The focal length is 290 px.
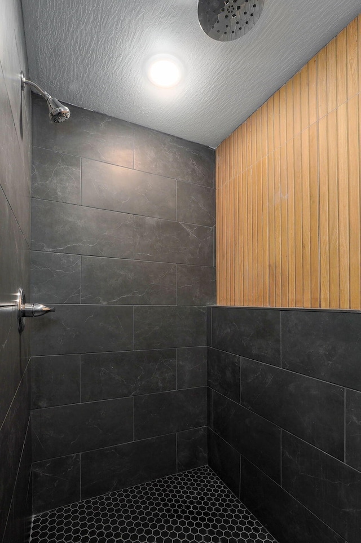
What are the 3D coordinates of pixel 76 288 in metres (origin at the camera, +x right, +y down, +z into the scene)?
(-0.65, 0.11, 1.80)

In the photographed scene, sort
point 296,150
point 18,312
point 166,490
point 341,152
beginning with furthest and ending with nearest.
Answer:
point 166,490 → point 296,150 → point 341,152 → point 18,312

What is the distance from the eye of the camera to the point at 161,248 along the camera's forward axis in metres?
2.08

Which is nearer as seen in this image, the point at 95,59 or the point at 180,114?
the point at 95,59

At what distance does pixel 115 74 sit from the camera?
1.62m

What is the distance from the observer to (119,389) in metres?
1.89

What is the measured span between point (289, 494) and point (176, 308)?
1216 millimetres

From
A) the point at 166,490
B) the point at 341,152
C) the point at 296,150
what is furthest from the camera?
the point at 166,490

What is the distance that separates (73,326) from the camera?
5.83 ft

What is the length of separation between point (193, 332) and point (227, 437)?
2.35ft

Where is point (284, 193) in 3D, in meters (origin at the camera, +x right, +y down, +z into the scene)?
(0.58, -0.44, 1.62)

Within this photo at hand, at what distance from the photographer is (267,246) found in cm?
174

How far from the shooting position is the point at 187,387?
2109 mm

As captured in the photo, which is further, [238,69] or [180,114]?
[180,114]

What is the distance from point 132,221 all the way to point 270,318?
1.10m

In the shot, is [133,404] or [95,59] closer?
[95,59]

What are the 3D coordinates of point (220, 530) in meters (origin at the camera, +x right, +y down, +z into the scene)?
(0.21, 1.38, 1.54)

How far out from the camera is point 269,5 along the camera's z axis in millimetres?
1245

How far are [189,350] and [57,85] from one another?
1.90 metres

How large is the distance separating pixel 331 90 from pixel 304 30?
0.30 metres

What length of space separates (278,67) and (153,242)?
49.3 inches

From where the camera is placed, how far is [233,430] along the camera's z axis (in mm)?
1859

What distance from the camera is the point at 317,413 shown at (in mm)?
1308
